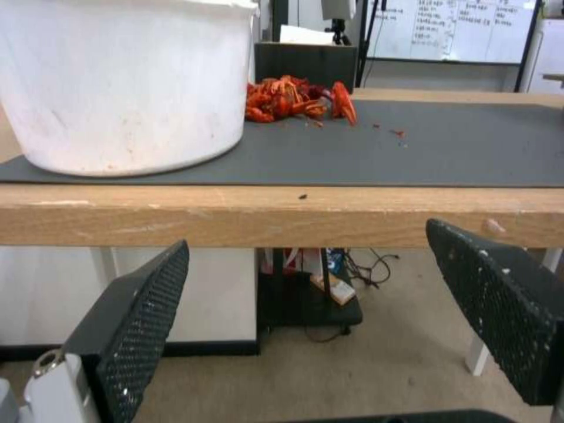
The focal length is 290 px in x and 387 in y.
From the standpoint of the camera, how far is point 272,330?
1.156m

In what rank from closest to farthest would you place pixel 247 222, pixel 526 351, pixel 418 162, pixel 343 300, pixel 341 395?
pixel 526 351, pixel 247 222, pixel 418 162, pixel 341 395, pixel 343 300

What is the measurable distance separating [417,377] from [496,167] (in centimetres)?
96.2

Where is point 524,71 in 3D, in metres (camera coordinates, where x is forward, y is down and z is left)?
(2.442, -0.934, -2.119)

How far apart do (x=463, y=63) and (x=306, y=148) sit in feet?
8.994

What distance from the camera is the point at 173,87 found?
0.605ft

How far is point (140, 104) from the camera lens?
0.584 ft

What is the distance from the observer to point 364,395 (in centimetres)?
96.1

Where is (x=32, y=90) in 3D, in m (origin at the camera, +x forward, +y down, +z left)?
(0.167, -0.055, 0.146)

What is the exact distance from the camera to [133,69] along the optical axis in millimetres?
169

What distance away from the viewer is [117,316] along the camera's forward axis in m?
0.075

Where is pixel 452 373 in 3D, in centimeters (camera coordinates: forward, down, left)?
(103.8, 43.7, -63.0)

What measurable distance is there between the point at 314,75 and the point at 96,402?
0.638 meters

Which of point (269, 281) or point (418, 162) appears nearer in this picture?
point (418, 162)

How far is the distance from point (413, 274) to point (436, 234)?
4.987 feet

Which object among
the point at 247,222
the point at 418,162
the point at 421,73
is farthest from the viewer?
the point at 421,73

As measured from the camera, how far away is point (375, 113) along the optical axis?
1.427 feet

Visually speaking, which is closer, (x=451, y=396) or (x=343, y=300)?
(x=451, y=396)

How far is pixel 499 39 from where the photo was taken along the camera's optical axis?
228.9 cm

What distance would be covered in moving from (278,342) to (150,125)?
101.8 cm

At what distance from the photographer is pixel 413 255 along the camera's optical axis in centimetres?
160.8

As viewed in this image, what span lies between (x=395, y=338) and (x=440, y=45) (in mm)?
2011

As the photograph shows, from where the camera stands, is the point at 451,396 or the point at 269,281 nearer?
the point at 451,396
